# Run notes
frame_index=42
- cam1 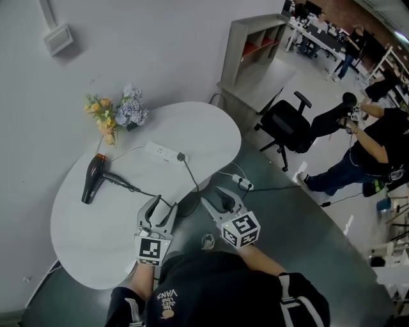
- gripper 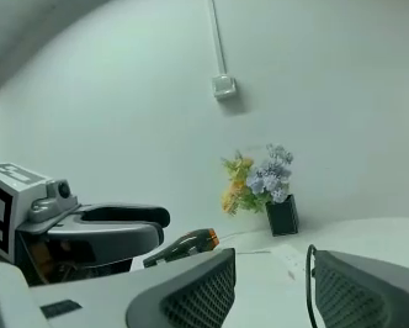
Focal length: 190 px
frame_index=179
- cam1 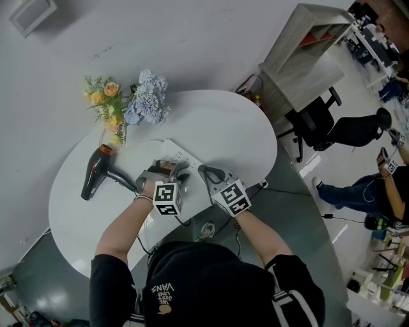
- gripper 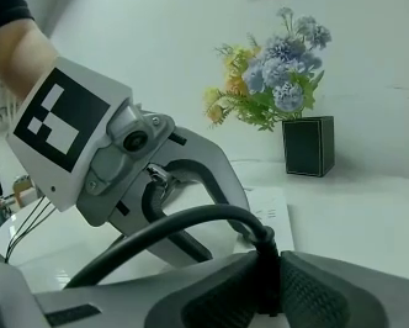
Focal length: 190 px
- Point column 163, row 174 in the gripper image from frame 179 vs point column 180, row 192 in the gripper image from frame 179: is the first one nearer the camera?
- Yes.
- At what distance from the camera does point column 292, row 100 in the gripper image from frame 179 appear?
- The camera is 0.226 m from point column 292, row 100 in the gripper image from frame 179.
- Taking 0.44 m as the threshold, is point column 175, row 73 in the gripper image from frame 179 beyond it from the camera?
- Yes.
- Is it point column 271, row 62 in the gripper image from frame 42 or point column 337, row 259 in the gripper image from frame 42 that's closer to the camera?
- Going with point column 337, row 259 in the gripper image from frame 42.
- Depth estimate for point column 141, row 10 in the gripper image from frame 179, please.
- Close to 0.687 m.
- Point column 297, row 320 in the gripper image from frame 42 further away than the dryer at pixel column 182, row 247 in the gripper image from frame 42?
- No.
